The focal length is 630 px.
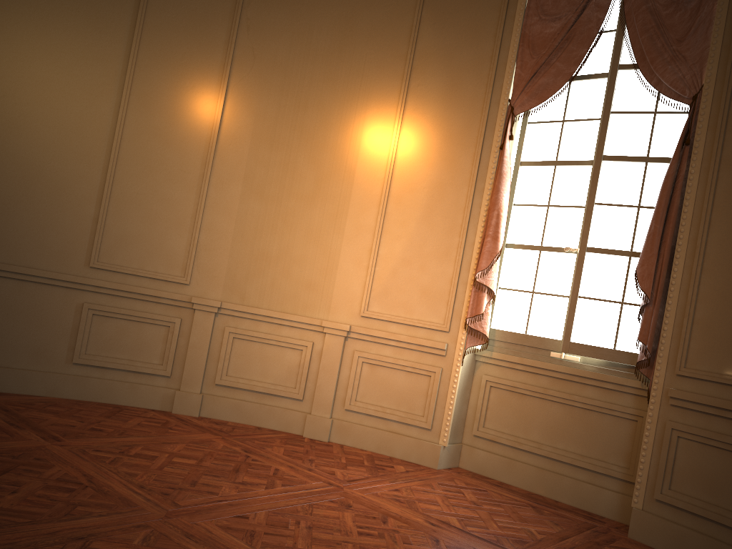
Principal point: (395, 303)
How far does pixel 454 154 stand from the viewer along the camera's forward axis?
468 cm

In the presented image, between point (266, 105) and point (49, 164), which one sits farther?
point (266, 105)

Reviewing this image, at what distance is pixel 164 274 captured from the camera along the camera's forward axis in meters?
4.77

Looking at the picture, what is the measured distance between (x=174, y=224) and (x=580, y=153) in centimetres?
302

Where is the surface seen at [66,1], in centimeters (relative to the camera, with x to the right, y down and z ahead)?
(-232, -213, 447)

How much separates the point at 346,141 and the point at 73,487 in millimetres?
3106

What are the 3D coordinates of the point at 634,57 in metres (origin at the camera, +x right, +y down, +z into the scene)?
(1.58, -1.63, 4.20)

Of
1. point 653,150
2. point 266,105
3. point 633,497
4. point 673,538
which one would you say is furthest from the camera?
point 266,105

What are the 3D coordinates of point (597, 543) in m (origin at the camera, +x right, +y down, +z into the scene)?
(1.09, 1.29, 3.41)

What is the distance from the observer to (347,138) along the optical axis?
16.0ft

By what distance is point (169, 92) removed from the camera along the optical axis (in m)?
4.77

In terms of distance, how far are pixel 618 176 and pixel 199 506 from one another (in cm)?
321

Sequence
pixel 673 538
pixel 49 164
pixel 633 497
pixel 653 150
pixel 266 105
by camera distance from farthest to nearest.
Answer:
pixel 266 105 > pixel 49 164 > pixel 653 150 > pixel 633 497 > pixel 673 538

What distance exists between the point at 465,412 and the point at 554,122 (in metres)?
2.21

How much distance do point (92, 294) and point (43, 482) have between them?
2132 mm

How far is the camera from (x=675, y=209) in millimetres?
3717

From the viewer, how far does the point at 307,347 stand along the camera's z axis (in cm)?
483

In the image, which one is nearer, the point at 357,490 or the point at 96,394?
the point at 357,490

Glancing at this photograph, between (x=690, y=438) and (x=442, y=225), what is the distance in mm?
2179

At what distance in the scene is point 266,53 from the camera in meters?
4.90

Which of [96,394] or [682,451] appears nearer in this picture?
[682,451]

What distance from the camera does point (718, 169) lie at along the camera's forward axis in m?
3.58

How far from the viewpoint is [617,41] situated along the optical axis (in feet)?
13.9
